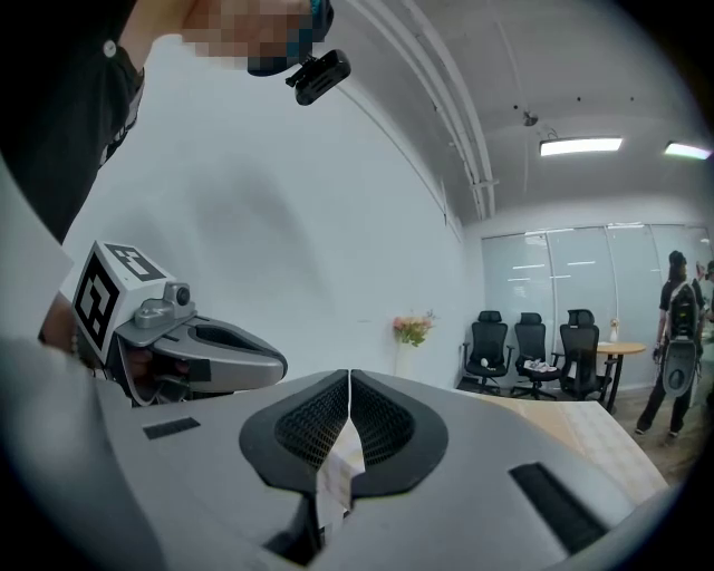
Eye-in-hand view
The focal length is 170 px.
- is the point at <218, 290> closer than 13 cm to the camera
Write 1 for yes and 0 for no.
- 0
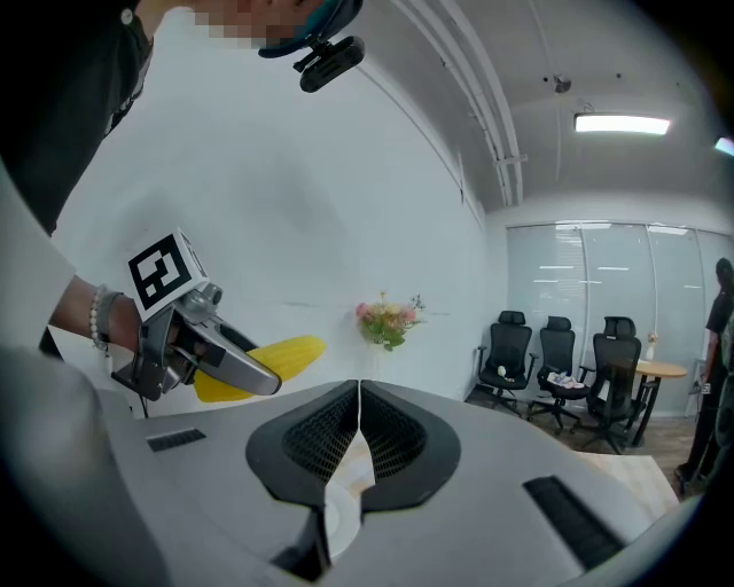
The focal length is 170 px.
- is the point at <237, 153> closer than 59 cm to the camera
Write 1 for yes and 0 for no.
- 1
